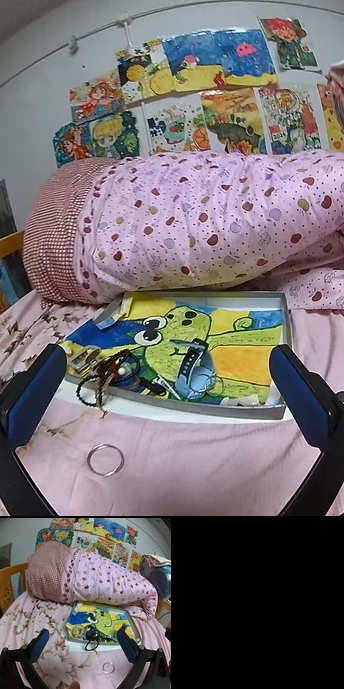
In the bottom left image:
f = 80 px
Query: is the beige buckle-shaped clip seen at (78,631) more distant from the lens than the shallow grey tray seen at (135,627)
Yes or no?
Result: no
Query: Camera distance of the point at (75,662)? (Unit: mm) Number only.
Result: 205
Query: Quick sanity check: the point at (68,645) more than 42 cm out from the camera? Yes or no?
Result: no
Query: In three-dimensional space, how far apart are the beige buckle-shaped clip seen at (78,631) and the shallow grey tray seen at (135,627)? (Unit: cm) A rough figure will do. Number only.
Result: 32
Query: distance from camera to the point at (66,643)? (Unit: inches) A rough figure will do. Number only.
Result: 10
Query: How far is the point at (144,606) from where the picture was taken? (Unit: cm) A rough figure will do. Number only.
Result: 48
